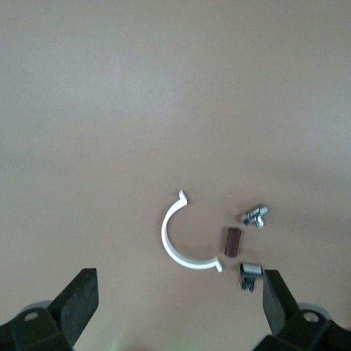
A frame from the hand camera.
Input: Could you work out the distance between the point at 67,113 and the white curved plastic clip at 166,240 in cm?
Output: 34.4 centimeters
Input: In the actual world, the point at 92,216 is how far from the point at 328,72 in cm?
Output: 58.6 centimeters
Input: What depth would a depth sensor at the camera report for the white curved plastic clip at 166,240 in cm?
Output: 62.7 centimeters
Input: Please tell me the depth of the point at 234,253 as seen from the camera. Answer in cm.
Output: 61.1 centimeters
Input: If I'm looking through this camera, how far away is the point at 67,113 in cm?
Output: 61.9 centimeters
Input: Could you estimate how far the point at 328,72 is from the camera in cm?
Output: 54.2 centimeters
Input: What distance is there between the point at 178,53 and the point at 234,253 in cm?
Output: 43.5 centimeters
